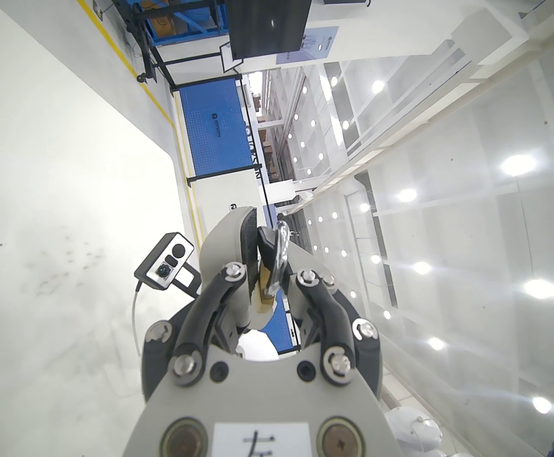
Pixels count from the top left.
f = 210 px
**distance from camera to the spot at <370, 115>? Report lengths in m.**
5.16 m.

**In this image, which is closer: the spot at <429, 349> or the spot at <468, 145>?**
The spot at <468, 145>.

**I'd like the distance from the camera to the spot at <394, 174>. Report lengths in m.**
5.31 m.

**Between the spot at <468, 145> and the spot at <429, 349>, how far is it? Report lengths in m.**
4.95 m.

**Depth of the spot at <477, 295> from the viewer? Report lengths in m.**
4.05 m.

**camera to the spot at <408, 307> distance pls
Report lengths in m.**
5.46 m.

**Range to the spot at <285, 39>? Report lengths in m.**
2.19 m.

